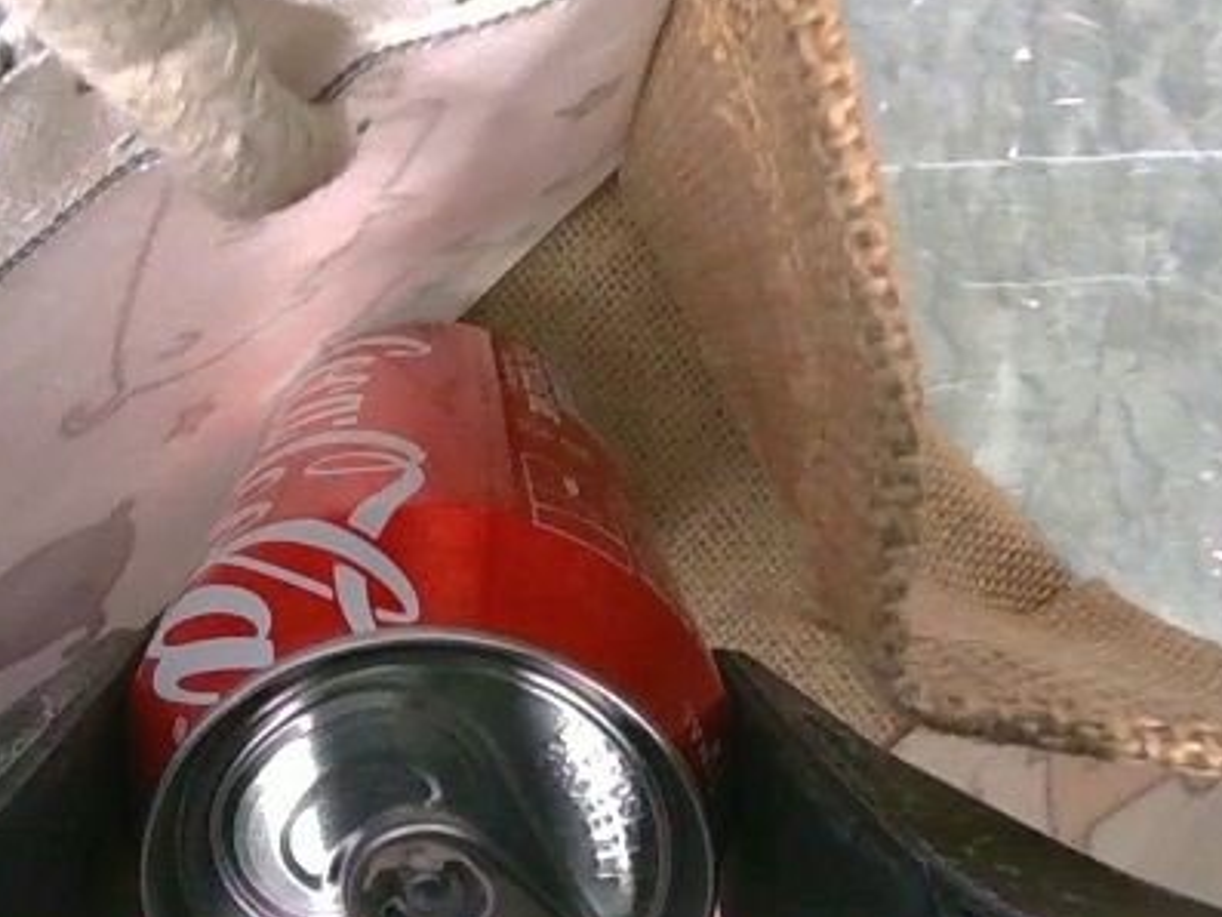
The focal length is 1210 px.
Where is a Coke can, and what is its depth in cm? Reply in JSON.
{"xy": [432, 687], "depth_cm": 10.8}
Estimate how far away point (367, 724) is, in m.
0.108
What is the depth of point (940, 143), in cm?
22.5
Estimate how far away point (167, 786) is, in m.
0.109
